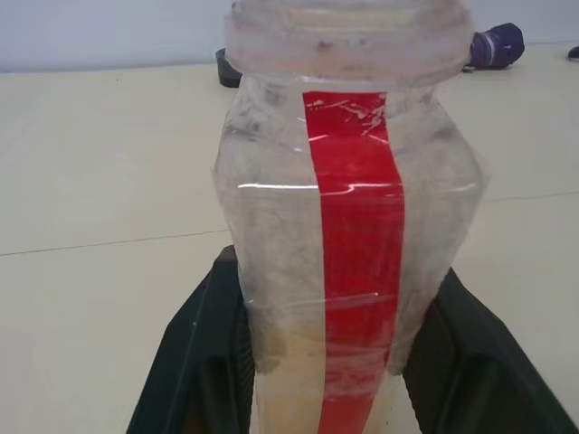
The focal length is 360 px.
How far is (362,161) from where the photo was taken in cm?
6.1

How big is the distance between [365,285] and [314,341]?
1.4 cm

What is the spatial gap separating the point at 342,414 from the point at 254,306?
0.104ft

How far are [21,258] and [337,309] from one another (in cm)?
22.8

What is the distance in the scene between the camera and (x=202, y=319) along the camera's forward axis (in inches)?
2.45

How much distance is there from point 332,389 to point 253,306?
2.3cm

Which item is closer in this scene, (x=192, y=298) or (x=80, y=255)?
(x=192, y=298)

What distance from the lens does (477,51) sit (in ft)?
1.45

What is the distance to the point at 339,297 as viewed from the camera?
0.06 metres

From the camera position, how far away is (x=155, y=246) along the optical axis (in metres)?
0.22

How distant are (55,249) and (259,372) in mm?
201

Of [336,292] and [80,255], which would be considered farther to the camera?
[80,255]

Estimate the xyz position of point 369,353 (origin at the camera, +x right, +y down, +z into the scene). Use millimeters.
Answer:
(15, 25, 66)

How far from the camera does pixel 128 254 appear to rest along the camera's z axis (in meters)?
0.21

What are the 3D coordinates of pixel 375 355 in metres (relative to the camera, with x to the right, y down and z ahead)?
(0.016, 0.025, 0.067)

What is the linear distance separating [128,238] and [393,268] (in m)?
0.20

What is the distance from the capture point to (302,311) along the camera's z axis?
0.203 ft

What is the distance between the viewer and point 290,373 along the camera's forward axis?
0.07 m

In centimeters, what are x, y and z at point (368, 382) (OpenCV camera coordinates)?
(1.6, 3.2, 7.0)

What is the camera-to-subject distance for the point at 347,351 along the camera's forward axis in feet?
0.21
